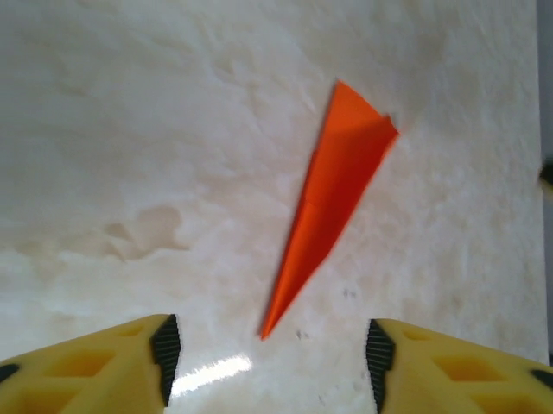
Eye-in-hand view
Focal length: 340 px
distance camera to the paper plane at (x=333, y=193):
255 mm.
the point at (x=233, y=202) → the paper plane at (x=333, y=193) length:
83 mm.
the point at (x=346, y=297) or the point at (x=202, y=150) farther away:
The point at (x=346, y=297).
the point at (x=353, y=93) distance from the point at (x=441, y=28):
171 mm.
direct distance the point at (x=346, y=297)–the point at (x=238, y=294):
97 mm.
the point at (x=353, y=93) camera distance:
270 mm.
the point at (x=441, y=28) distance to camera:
353 mm.
